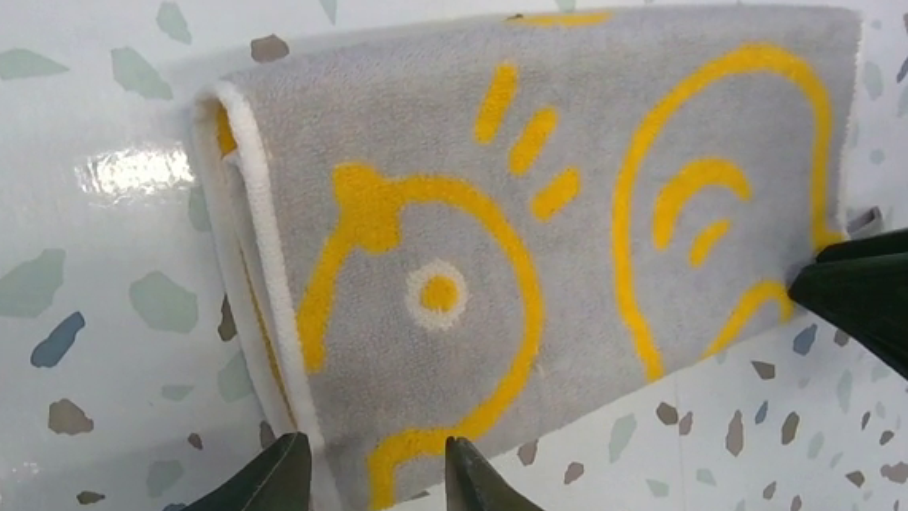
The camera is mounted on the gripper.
The real-world width of the towel is close to 12.7 centimeters.
